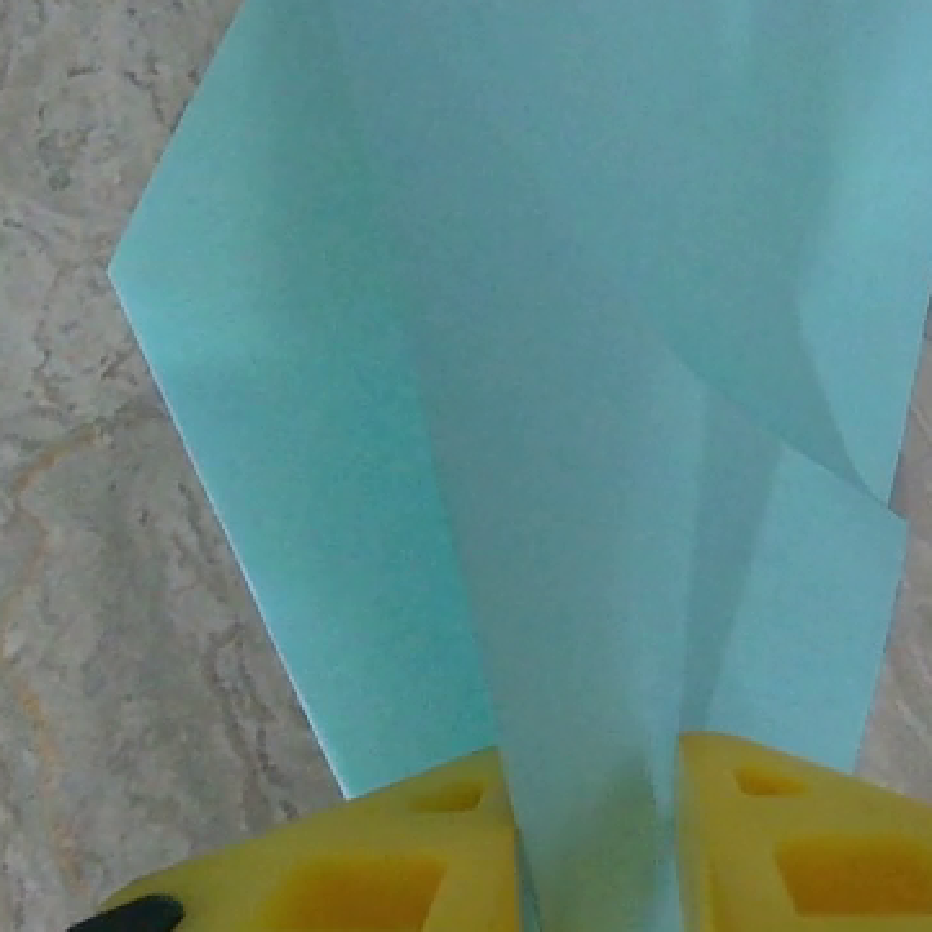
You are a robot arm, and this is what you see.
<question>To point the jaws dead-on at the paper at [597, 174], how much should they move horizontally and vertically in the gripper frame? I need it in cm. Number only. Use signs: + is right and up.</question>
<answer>-0.1, 4.4</answer>
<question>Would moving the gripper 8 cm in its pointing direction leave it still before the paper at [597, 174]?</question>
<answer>nope</answer>
